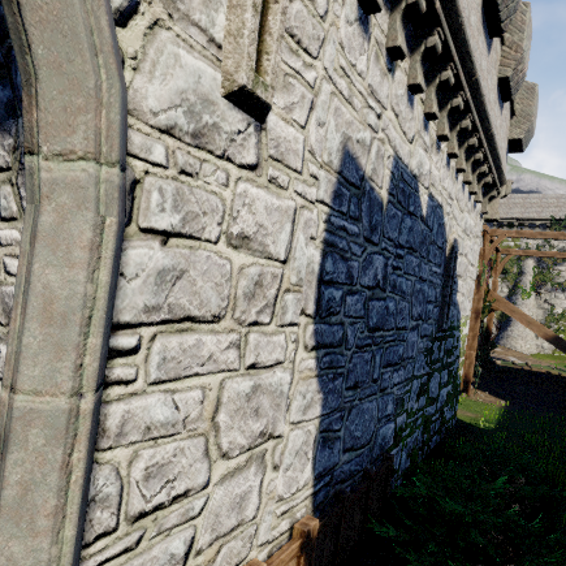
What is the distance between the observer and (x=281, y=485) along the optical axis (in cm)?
453

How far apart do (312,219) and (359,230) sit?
1277mm

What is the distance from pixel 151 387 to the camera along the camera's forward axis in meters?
2.84

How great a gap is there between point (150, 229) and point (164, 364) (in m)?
0.94

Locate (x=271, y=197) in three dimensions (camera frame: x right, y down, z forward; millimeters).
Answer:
(-102, -766, 3746)

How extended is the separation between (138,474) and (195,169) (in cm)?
213

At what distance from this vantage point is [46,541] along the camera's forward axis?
2088 millimetres

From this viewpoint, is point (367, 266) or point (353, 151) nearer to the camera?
point (353, 151)

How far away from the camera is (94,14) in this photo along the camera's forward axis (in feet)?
6.64

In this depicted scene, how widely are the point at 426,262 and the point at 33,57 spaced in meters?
7.76

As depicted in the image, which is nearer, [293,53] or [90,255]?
[90,255]

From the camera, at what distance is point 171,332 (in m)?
2.93

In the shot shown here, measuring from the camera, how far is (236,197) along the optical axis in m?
3.35

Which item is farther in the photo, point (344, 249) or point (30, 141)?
point (344, 249)

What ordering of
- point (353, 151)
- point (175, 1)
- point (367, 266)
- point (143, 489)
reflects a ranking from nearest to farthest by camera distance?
point (175, 1) < point (143, 489) < point (353, 151) < point (367, 266)

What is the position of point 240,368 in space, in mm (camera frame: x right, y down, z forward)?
(-372, 751, 3631)

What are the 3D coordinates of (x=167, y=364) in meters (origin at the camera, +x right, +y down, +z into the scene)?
(-0.81, 0.58, 2.93)

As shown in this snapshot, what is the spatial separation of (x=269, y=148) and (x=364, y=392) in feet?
13.7

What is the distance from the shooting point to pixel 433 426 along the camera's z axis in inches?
437

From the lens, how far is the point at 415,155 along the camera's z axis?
23.5ft

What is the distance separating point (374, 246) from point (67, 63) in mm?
4680

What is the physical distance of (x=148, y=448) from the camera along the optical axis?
2.87 metres

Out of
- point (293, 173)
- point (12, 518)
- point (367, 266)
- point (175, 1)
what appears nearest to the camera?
point (12, 518)
